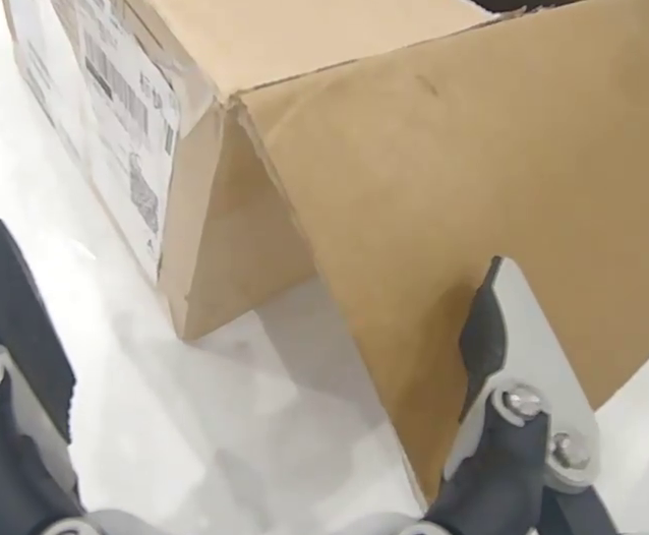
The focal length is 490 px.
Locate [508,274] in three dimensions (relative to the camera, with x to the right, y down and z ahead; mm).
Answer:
(40, 1, 115)

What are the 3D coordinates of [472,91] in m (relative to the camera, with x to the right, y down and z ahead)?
(0.044, -0.053, 0.150)

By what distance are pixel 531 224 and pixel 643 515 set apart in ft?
3.908

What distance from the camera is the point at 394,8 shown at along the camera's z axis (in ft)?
0.505

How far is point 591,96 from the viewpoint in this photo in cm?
17.9

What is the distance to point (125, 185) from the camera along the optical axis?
20.9cm

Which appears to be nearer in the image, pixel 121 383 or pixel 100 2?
pixel 100 2

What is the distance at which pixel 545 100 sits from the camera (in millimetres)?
166

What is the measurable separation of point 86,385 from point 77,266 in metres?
0.066

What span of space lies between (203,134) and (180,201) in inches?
1.54

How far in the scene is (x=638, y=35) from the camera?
0.207 metres

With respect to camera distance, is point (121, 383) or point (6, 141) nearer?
point (121, 383)

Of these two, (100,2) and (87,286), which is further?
(87,286)

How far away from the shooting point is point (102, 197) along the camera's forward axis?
0.252 m

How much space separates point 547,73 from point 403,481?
0.615ft

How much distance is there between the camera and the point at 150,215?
198 mm

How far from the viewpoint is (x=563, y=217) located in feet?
0.515
